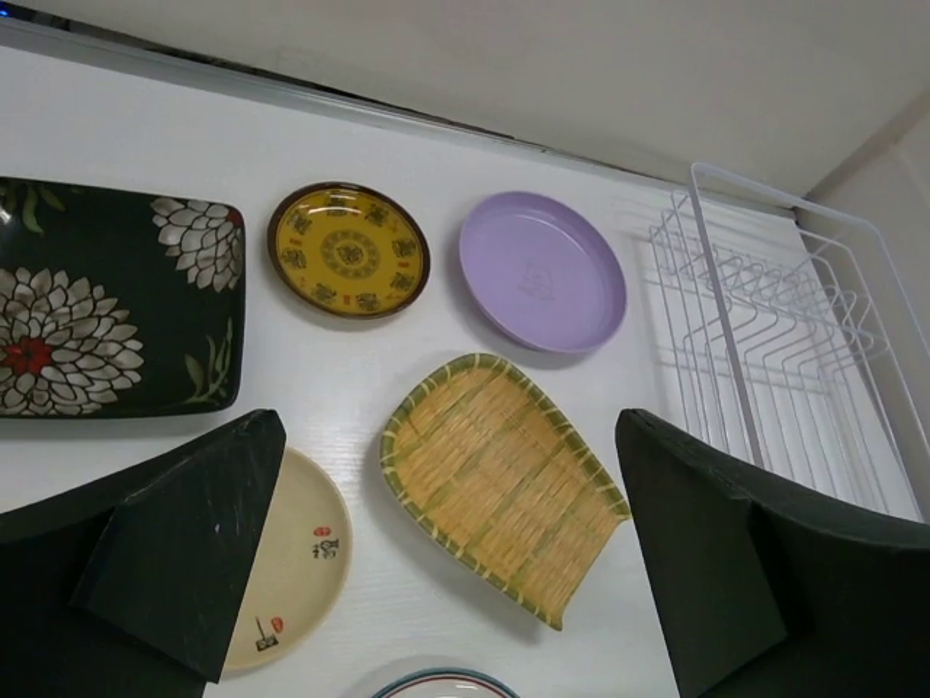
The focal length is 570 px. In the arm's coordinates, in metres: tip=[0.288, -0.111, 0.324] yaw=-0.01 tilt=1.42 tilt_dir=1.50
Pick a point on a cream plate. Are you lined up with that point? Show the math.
Cream plate: pixel (305, 548)
Spot straight below the gripper: (299, 581)
Error right in the picture ≈ 0.002 m
Error up in the picture ≈ 0.022 m
Picture right, in the arm's axes = (cos(yaw), sin(yaw)) = (cos(-0.01), sin(-0.01)) = (1.000, -0.010)
Picture up, in the arm's axes = (-sin(yaw), cos(yaw)) = (0.010, 1.000)
Move = error right * picture right + error up * picture up = 0.002 * (1.000, -0.010) + 0.022 * (0.010, 1.000) = (0.002, 0.022) m
Goal = tip + move = (0.288, -0.111) + (0.002, 0.022) = (0.290, -0.089) m
Length of the move = sqrt(0.002^2 + 0.022^2) = 0.022 m
Lined up (within 0.02 m)? 0.022 >= 0.02, so no
